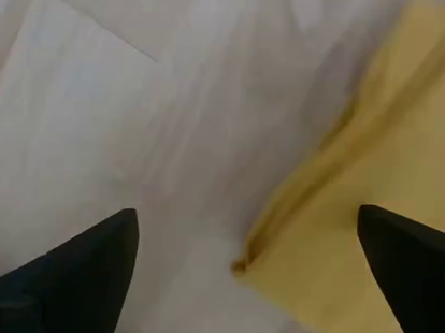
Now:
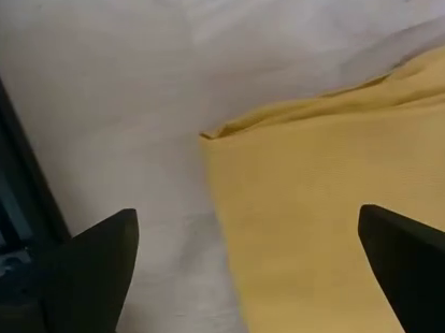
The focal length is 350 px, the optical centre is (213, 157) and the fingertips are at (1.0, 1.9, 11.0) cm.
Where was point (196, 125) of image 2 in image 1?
[222, 260]
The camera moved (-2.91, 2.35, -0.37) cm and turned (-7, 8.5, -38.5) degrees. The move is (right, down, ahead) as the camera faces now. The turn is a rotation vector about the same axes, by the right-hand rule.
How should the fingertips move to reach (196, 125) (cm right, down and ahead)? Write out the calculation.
Match in image 1: (222, 260)
Lens distortion: small
Corrected for the turn = (222, 260) rotated by (7, -8.5, 38.5) degrees = (122, 186)
Parallax in x = 122 - 196 = -74 px
Pixels from centre = 122 - 213 = -91 px
Depth = (focal length * move right - pixels from centre * move ahead) / parallax = (350 * (-2.91) - (-91) * (-0.37)) / (-74) = (-1018.5 - 33.67) / (-74) = -1052.17 / (-74) = 14.2 cm
Right of the camera = (x - centre x) * depth / focal length = (196 - 213) * 14.2 / 350 = -0.7 cm
Down from the camera = (y - centre y) * depth / focal length = (125 - 157) * 14.2 / 350 = -1.3 cm
Offset = (right, down, depth) - fingertips = (-0.7, -1.3, 14.2) - (1.0, 1.9, 11.0) = (-1.7, -3.2, 3.2) cm
Between the fingers? no
